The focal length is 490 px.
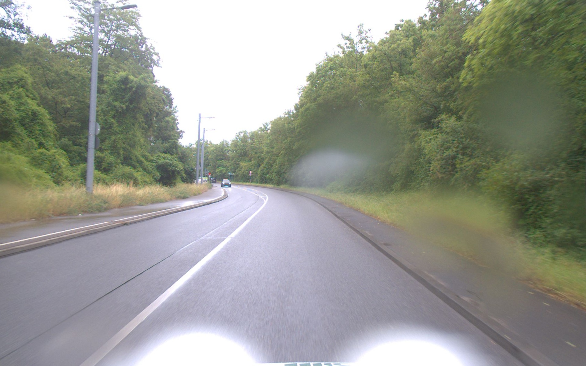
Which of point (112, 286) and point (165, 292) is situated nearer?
point (165, 292)

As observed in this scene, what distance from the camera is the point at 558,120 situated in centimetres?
1375

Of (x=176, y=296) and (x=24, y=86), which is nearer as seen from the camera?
(x=176, y=296)

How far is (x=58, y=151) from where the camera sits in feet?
117

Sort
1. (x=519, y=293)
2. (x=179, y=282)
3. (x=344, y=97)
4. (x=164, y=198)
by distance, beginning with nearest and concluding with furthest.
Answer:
(x=519, y=293) → (x=179, y=282) → (x=164, y=198) → (x=344, y=97)

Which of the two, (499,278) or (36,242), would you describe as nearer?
(499,278)

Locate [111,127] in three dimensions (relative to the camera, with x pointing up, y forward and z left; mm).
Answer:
(3955, 38658, 14601)

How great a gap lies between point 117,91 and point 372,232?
1218 inches

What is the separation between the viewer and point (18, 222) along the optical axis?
15.1 m

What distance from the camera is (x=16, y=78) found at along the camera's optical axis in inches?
1351

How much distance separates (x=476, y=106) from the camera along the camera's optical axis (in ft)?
65.8

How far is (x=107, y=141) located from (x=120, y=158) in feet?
5.16

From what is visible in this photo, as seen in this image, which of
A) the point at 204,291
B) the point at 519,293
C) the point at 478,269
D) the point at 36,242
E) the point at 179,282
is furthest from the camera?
the point at 36,242

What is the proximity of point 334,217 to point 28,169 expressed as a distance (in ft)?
52.7

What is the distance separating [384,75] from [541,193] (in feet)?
90.5

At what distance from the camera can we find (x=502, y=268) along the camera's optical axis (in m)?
8.07

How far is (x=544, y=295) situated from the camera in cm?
639

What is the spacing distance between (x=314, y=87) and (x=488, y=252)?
5300 cm

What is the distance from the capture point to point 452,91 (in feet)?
91.4

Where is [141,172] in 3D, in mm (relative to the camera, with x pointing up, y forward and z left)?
(595, 40483, 12846)

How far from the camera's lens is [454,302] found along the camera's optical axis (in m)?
6.22

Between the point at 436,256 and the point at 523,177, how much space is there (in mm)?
3634

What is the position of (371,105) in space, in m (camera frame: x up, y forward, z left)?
(5.87, 40.81, -6.10)
